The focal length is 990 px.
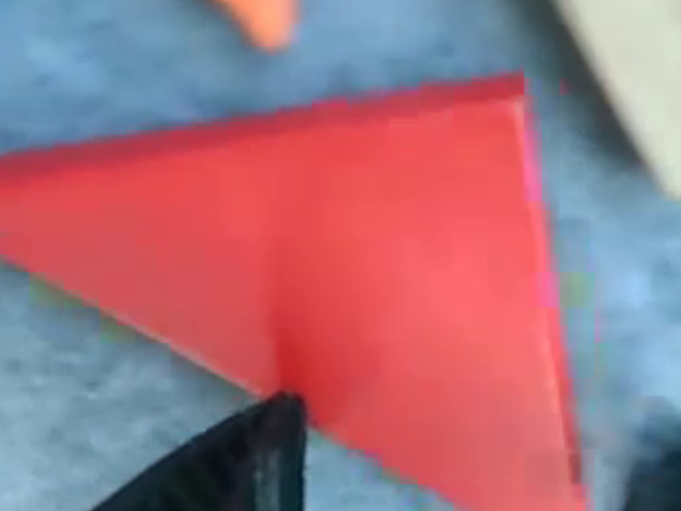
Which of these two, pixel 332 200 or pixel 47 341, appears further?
pixel 47 341

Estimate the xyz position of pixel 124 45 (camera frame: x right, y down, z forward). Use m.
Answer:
(-0.021, -0.021, 0.099)

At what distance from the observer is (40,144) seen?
0.345 feet

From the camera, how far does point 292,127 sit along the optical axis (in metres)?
0.095

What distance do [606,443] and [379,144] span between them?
5.1cm

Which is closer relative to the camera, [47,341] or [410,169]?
[410,169]

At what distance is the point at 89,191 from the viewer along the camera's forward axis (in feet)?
0.326

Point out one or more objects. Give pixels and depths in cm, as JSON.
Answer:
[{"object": "red triangle", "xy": [348, 259], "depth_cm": 10.0}]

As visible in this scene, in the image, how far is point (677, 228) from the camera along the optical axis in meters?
0.105

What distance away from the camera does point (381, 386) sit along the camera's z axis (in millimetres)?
109

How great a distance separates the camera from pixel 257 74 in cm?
10.0

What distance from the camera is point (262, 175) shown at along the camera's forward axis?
97mm

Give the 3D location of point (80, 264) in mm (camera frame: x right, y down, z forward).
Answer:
(-27, 1, 104)

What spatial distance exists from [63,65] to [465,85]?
4.0 cm

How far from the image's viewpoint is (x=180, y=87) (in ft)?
0.331

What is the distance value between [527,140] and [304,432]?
0.141 feet
